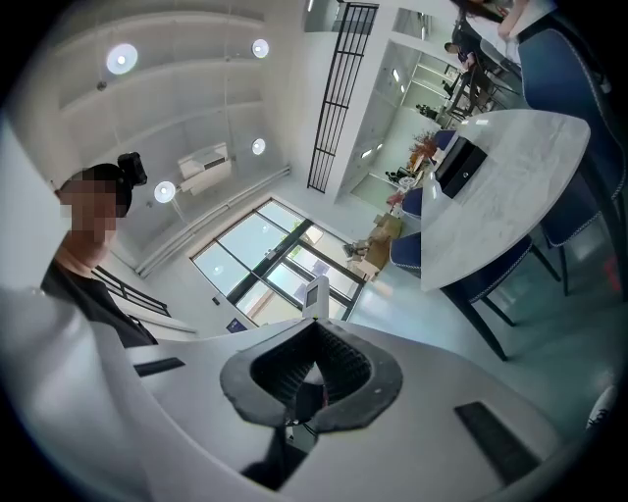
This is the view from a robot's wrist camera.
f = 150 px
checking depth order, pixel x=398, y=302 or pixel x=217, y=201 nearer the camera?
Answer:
pixel x=398, y=302
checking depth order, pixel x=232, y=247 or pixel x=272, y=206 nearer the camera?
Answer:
pixel x=232, y=247
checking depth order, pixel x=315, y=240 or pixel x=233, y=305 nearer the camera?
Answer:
pixel x=233, y=305
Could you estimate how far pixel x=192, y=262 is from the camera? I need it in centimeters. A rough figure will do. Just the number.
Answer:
322
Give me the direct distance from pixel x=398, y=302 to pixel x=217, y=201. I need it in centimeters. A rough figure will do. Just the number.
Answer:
559
